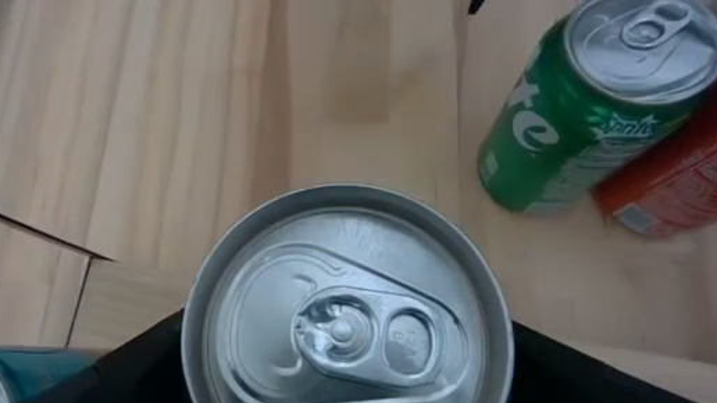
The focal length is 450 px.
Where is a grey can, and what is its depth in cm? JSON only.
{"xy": [348, 335], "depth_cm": 7.9}
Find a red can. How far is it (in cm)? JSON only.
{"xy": [669, 195], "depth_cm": 22.3}
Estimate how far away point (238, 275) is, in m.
0.09
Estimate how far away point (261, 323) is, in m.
0.08
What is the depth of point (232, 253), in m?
0.09
